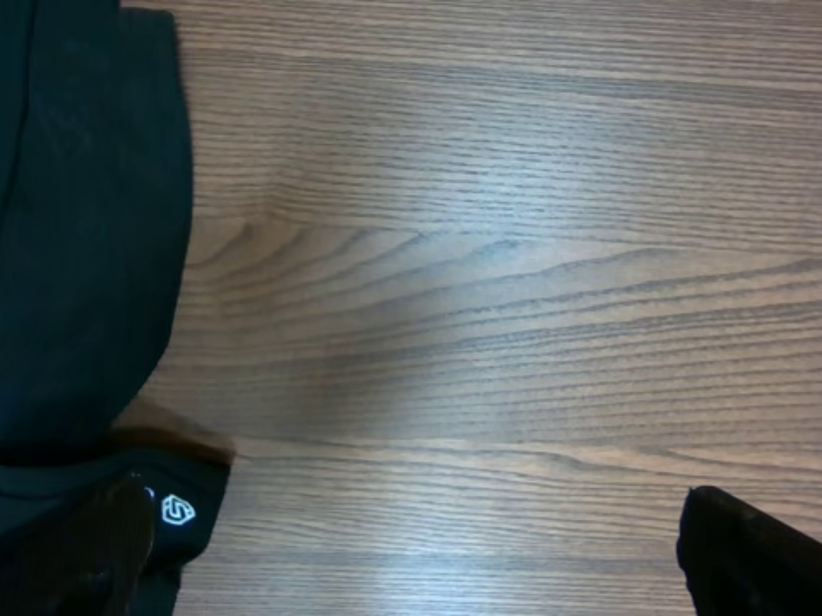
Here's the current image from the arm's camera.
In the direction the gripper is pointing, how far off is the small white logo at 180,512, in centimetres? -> 15.7 centimetres.
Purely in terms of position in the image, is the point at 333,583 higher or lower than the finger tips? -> Lower.
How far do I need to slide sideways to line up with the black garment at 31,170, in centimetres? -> Left 20.0 centimetres.
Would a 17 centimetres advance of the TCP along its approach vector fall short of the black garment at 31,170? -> Yep.
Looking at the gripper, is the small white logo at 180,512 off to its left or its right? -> Left.
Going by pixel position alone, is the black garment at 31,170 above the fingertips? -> Yep.
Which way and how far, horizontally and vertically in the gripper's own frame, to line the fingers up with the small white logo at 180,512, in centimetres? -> Left 13.4 centimetres, down 16.7 centimetres.
